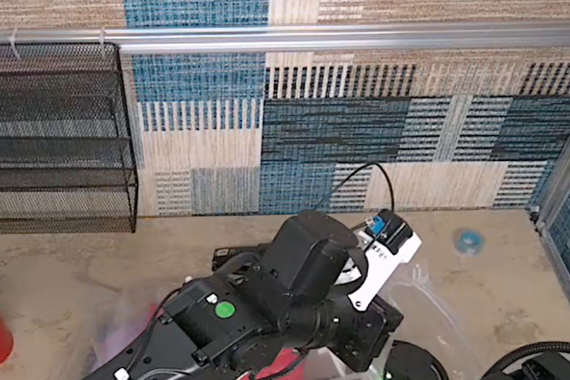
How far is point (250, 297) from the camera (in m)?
0.531
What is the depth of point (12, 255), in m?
1.192
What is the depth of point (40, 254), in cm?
118.5
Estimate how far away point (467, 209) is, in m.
1.273
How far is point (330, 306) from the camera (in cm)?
58.7
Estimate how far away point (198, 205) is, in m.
1.244
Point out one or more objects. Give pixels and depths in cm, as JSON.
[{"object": "blue tape roll", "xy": [469, 242], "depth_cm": 118.5}]
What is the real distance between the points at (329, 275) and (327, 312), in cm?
6.6
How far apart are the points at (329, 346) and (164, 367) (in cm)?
18.3
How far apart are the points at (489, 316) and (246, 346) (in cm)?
74.3
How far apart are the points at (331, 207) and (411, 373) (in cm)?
54.9
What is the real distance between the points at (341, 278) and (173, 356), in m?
0.159
